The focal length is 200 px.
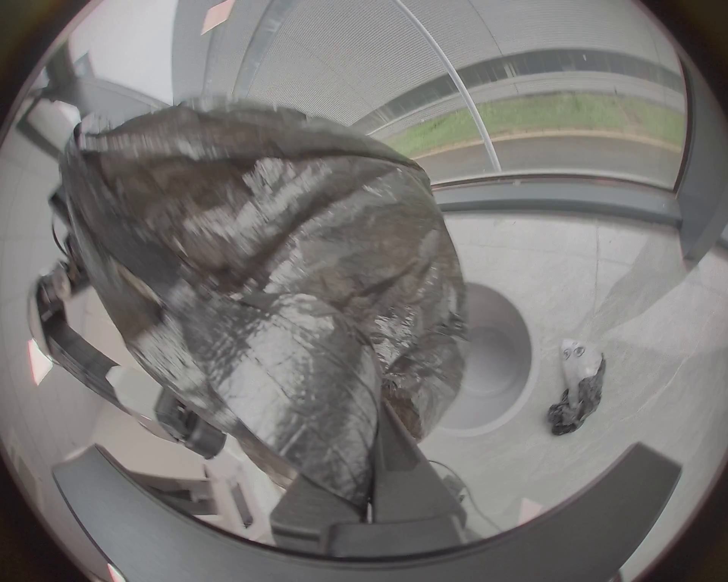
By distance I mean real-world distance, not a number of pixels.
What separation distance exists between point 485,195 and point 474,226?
0.09 meters

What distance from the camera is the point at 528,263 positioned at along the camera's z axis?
37.8 centimetres

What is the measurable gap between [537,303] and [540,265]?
93 millimetres

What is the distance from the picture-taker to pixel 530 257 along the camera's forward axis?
0.38 m

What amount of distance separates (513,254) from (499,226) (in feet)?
0.30

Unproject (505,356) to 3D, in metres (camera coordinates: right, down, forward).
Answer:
(0.301, 0.137, 0.346)

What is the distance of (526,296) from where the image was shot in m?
0.37

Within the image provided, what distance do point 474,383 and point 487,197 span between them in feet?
1.56

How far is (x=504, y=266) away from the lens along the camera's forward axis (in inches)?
16.60

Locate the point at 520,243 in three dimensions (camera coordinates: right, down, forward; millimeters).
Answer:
(394, -123, 400)

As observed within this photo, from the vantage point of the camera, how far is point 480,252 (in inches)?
18.67

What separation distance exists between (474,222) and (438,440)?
608 millimetres

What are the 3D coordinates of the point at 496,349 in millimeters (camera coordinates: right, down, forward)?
(290, 125, 365)

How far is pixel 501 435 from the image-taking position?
0.32 metres

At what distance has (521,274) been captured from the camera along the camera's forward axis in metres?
0.39

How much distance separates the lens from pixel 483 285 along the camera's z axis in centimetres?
24.6

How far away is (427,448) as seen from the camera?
0.42 meters
